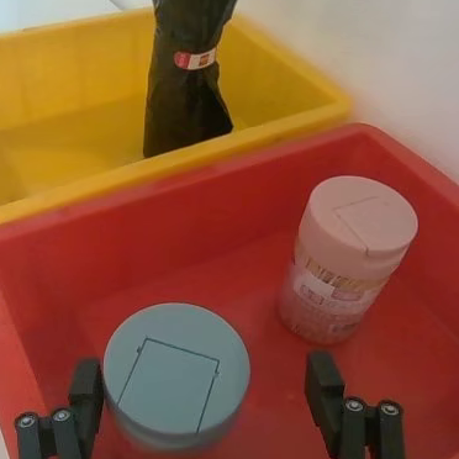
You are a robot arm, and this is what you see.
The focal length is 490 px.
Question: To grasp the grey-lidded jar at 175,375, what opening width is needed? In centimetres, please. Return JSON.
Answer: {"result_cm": 5.0}

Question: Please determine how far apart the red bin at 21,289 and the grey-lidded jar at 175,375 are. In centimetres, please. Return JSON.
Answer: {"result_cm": 10.6}

